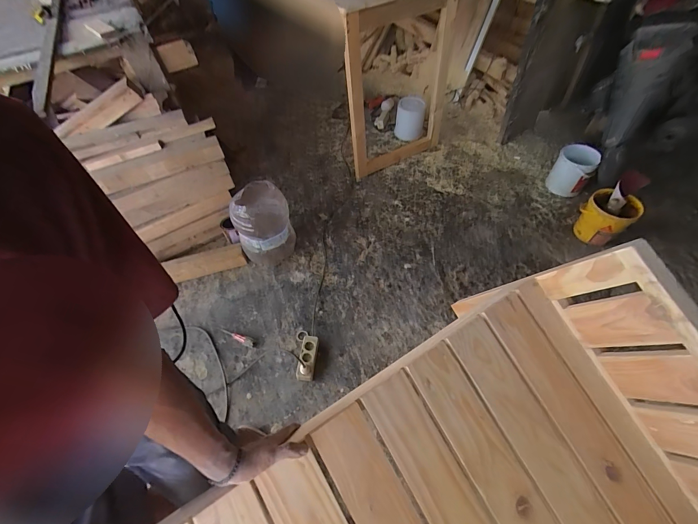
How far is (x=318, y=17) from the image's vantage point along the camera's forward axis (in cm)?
181.8

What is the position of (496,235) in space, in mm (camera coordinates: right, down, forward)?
(730, -130, 1579)

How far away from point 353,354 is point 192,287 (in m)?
0.803

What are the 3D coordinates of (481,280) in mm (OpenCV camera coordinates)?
(582, 81, 1403)

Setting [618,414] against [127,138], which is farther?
[127,138]

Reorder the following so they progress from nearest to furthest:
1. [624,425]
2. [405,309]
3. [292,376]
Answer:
1. [624,425]
2. [292,376]
3. [405,309]

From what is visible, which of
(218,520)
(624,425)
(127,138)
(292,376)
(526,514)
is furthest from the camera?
(127,138)

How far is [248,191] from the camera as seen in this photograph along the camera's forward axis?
1.378 metres

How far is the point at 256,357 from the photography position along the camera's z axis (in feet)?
4.020

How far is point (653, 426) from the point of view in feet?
2.031

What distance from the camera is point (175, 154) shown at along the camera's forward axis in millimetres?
1464

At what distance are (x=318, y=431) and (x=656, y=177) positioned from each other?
190.9cm

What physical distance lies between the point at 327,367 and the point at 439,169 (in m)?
1.297

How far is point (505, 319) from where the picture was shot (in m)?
0.663

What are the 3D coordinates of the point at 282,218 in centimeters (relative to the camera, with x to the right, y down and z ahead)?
(-28.9, -19.0, 139.0)

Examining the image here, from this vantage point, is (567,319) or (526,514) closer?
(526,514)

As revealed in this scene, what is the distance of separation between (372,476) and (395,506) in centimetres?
5.7

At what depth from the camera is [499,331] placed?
654 millimetres

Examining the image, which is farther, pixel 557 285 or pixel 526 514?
pixel 557 285

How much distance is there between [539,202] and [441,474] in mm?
1569

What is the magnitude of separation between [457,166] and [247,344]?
4.973 ft

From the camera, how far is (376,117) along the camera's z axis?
2.225 m

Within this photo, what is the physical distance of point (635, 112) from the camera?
1.344 metres
